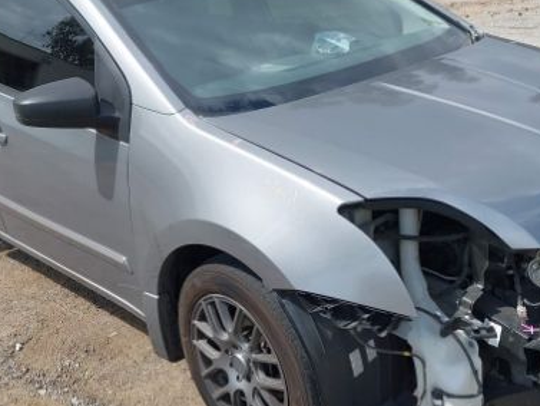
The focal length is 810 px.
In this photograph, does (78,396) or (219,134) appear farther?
(78,396)

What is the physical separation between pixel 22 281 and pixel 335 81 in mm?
2372

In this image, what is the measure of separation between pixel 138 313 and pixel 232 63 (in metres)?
1.11

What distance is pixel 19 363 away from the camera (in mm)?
3851

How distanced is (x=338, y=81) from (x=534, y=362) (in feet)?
4.46

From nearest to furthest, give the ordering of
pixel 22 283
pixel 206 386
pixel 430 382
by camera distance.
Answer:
pixel 430 382, pixel 206 386, pixel 22 283

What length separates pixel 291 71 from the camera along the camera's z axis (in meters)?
3.28

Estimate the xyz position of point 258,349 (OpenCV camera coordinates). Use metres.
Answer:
(-0.04, 0.51, 2.82)

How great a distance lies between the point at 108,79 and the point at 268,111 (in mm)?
676

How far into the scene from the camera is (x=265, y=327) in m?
2.68

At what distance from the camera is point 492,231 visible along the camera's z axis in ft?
7.68

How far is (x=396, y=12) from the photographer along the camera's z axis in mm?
3929

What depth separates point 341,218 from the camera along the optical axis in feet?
8.07

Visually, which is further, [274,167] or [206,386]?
[206,386]

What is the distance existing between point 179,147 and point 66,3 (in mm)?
985

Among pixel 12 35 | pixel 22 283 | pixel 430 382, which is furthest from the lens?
pixel 22 283

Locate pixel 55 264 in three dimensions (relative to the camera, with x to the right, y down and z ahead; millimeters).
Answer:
(-1025, 293, 3886)

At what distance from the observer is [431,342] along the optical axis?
252cm

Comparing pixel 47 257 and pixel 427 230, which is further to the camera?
pixel 47 257

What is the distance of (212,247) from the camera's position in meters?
2.85

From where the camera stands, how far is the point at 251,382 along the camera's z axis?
9.50ft

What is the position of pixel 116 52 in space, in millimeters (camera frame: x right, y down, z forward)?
(-597, -587, 3151)

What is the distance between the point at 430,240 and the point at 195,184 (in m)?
0.84
